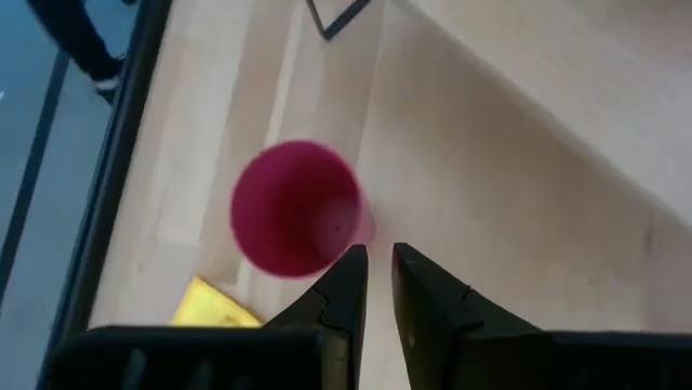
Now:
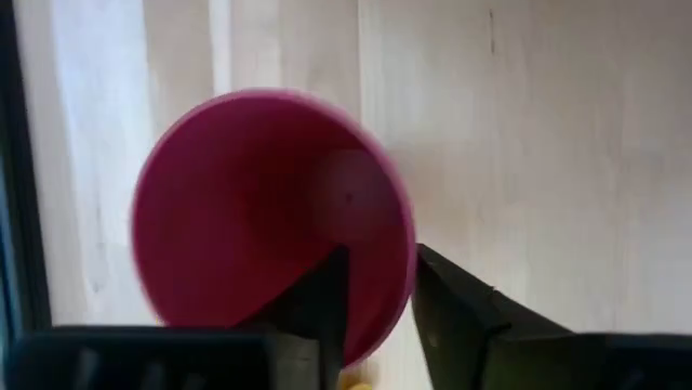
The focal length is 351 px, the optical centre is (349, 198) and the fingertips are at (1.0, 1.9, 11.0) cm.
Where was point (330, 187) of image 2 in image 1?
[326, 218]
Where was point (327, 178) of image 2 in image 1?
[325, 211]
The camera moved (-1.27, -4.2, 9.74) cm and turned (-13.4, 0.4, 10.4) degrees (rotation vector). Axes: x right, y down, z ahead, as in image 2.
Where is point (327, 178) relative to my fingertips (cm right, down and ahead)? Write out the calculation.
Same point in image 1: (325, 211)
Lens distortion: small
Corrected for the turn = (325, 211) rotated by (13.4, -0.4, -10.4) degrees = (317, 133)
Disparity in y = 133 - 178 = -45 px
Pixels from centre = 133 - 198 = -65 px
Depth = (focal length × move down - pixels from centre × move ahead) / disparity = (351 × (-4.2) - (-65) × 9.74) / (-45) = (-1474.2 - (-633.1)) / (-45) = -841.1 / (-45) = 18.7 cm
Right of the camera = (x - centre x) × depth / focal length = (327 - 349) × 18.7 / 351 = -1.2 cm
Down from the camera = (y - centre y) × depth / focal length = (178 - 198) × 18.7 / 351 = -1.1 cm
Offset = (right, down, depth) - fingertips = (-1.2, -1.1, 18.7) - (1.0, 1.9, 11.0) = (-2.2, -3.0, 7.7) cm
Is that point where the fingertips would close? no
